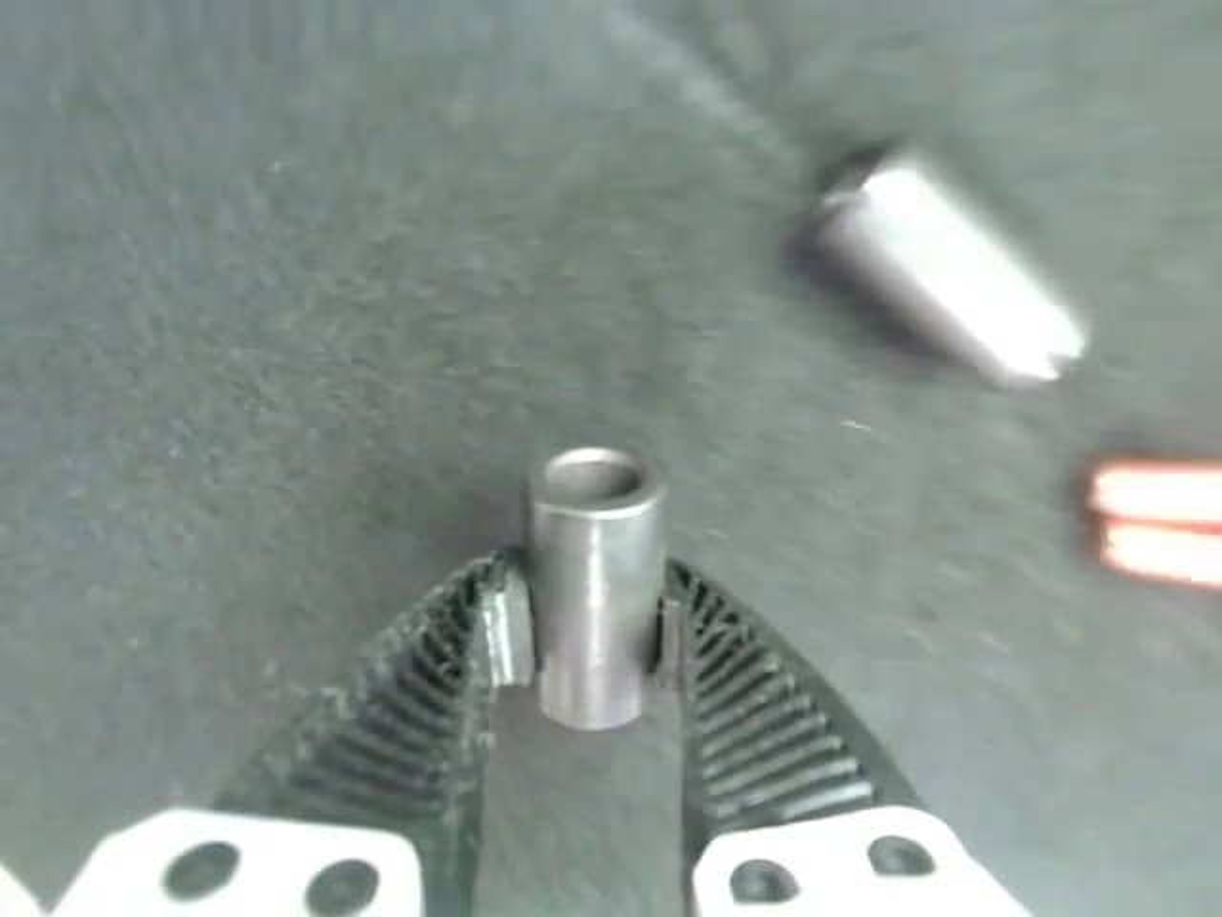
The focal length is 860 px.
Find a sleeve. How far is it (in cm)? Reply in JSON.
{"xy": [594, 545], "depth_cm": 11.5}
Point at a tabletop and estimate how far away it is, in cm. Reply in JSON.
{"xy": [289, 285], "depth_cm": 14.6}
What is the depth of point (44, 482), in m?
0.16
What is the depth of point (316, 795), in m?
0.08
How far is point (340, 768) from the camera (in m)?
0.09
